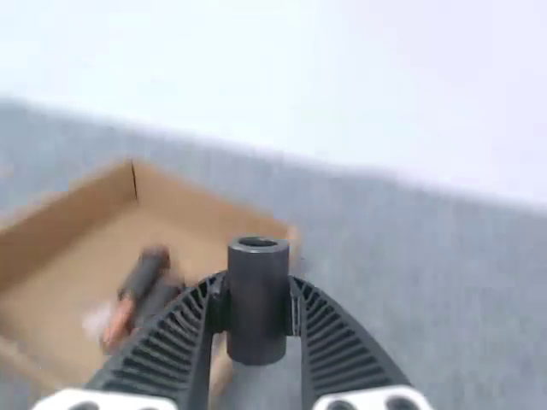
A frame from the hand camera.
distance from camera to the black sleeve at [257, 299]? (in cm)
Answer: 11.6 centimetres
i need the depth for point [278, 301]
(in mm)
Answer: 118 millimetres
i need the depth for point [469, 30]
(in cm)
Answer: 36.7 centimetres
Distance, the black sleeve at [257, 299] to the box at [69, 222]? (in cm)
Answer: 22.0 centimetres
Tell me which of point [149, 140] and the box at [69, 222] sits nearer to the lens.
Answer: The box at [69, 222]
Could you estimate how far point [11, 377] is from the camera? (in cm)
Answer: 19.6 centimetres
